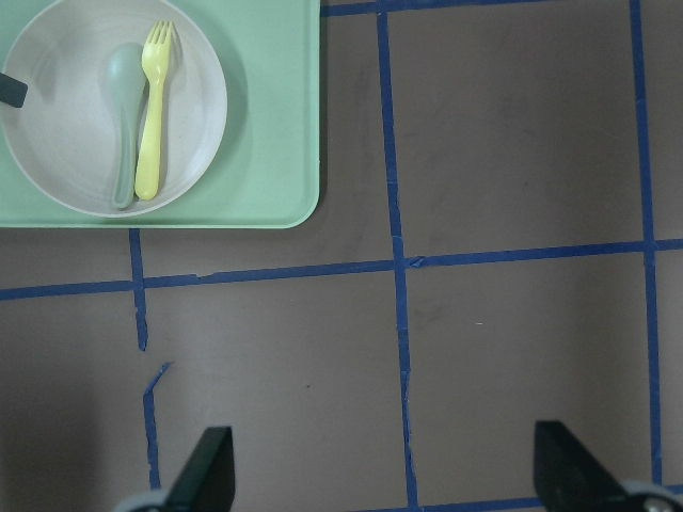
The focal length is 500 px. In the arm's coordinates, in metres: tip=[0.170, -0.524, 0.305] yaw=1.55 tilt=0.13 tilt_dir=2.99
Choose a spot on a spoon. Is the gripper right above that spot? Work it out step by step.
Spoon: pixel (126, 80)
Spot straight below the gripper: (354, 326)
Error right in the image ≈ -0.203 m
Error up in the image ≈ 0.231 m
Image right, in the arm's axes = (cos(yaw), sin(yaw)) = (cos(1.55), sin(1.55)) = (0.021, 1.000)
Image up, in the arm's axes = (-sin(yaw), cos(yaw)) = (-1.000, 0.021)
Move = error right × image right + error up × image up = -0.203 × (0.021, 1.000) + 0.231 × (-1.000, 0.021) = (-0.235, -0.198) m
New position = tip + move = (0.170, -0.524) + (-0.235, -0.198) = (-0.065, -0.722) m
Distance to move = √((-0.235)² + (-0.198)²) = 0.307 m
Lined up (within 0.02 m)? 0.307 ≥ 0.02, so no
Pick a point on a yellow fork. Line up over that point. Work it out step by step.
Yellow fork: pixel (157, 45)
Spot straight below the gripper: (354, 326)
Error right in the image ≈ -0.169 m
Error up in the image ≈ 0.257 m
Image right, in the arm's axes = (cos(yaw), sin(yaw)) = (cos(1.55), sin(1.55)) = (0.021, 1.000)
Image up, in the arm's axes = (-sin(yaw), cos(yaw)) = (-1.000, 0.021)
Move = error right × image right + error up × image up = -0.169 × (0.021, 1.000) + 0.257 × (-1.000, 0.021) = (-0.261, -0.164) m
New position = tip + move = (0.170, -0.524) + (-0.261, -0.164) = (-0.091, -0.688) m
Distance to move = √((-0.261)² + (-0.164)²) = 0.308 m
Lined up before the move (within 0.02 m)? 0.308 ≥ 0.02, so no
